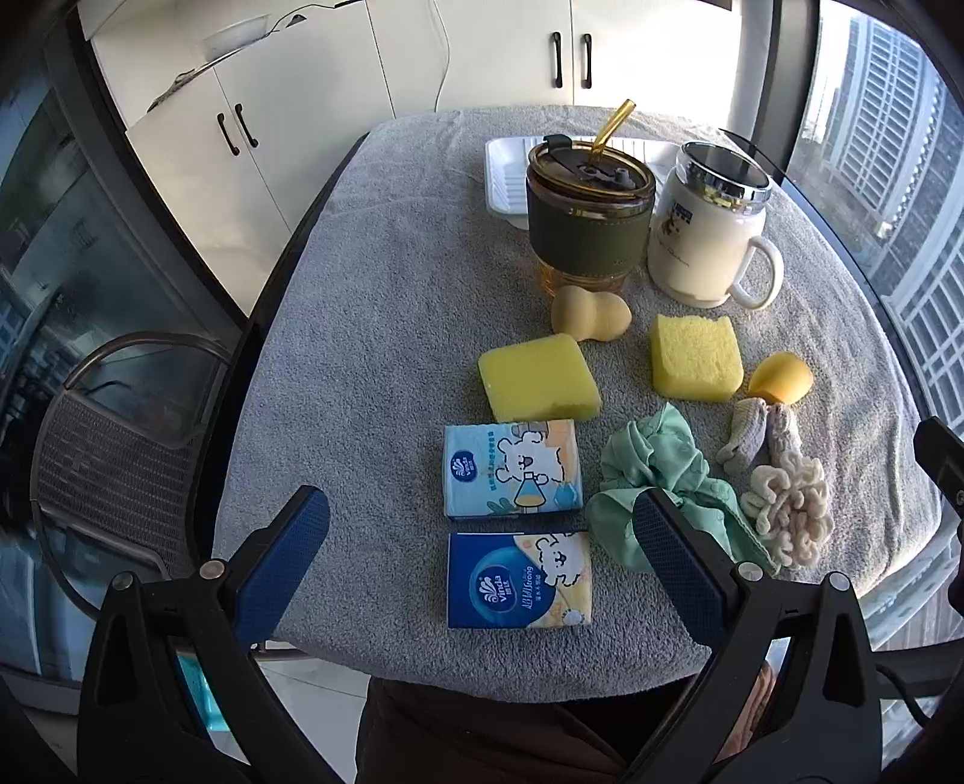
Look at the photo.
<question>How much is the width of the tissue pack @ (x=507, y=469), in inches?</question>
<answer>~2.0 inches</answer>
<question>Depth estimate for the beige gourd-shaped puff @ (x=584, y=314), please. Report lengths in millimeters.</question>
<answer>~235 millimeters</answer>
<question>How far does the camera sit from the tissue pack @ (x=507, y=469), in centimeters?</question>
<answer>~19.5 centimeters</answer>
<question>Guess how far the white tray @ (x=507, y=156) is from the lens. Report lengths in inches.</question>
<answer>~15.9 inches</answer>
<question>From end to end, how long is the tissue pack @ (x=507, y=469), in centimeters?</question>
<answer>~7.3 centimeters</answer>
